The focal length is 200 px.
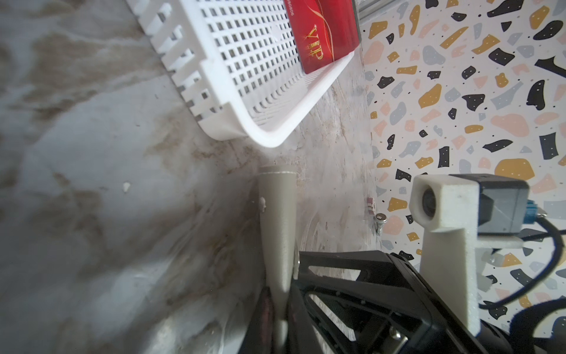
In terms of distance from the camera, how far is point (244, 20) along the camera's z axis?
0.142 m

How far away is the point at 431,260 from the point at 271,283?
12.5 cm

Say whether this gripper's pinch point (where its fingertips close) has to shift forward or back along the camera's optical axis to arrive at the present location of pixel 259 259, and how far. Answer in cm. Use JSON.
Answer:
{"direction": "forward", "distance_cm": 4.4}

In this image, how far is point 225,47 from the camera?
0.121 m

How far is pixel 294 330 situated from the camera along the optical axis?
67mm

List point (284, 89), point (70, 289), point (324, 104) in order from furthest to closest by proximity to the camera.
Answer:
point (324, 104)
point (284, 89)
point (70, 289)

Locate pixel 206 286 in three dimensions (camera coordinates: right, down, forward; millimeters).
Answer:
(-38, 50, 104)

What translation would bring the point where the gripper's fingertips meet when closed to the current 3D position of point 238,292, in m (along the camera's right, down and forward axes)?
(-0.025, 0.011, 0.026)

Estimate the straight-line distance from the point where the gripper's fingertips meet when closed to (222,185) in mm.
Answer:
64

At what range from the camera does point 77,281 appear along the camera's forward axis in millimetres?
65

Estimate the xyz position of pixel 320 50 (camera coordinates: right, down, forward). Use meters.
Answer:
(0.043, -0.131, 0.209)

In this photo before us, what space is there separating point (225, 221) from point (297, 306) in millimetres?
60

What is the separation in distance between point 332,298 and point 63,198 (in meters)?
0.138

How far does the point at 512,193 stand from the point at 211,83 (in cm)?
15.2

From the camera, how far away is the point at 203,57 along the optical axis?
0.225ft

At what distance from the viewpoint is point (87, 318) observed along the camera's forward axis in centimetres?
6.7

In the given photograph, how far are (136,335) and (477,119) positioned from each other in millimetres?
713

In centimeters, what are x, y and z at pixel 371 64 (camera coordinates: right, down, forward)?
(28.0, -34.0, 60.3)

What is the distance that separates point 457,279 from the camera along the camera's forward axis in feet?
0.380

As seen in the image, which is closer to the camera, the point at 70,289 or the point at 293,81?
the point at 70,289

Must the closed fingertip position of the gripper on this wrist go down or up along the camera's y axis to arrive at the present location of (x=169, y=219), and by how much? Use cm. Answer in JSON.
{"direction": "up", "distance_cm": 3.5}

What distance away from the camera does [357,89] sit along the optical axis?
1.477 feet

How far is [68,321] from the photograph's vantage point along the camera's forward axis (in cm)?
6.3

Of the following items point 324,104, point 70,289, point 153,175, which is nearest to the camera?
point 70,289

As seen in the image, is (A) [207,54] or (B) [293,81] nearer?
(A) [207,54]

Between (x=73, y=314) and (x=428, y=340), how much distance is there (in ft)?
0.533
